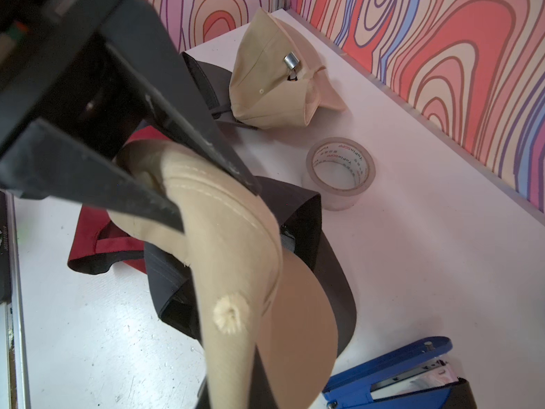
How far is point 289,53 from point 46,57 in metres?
0.414

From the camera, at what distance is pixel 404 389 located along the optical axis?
27.4 centimetres

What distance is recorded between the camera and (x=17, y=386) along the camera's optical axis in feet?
0.830

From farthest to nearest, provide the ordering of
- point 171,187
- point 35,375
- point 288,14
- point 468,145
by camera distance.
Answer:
point 288,14, point 468,145, point 35,375, point 171,187

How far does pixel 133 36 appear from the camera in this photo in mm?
77

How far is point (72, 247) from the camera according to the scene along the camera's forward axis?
27.4cm

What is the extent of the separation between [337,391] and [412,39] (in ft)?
1.726

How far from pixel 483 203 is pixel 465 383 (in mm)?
247

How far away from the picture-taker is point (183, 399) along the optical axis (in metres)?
0.266

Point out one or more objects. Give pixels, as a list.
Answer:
- dark cap [332,255]
- stitched eyelet [228,315]

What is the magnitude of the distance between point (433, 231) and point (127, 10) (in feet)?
1.411

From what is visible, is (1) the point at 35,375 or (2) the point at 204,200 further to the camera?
(1) the point at 35,375

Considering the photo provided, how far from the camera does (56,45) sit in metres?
0.066

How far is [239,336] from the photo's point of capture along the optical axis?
6.7 centimetres

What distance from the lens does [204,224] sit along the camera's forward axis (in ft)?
0.257

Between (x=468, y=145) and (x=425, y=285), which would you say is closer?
(x=425, y=285)

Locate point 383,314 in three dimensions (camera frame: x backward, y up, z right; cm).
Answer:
(-32.6, -13.2, 13.9)

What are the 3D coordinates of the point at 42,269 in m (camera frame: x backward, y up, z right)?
(-0.313, -0.094, -0.356)
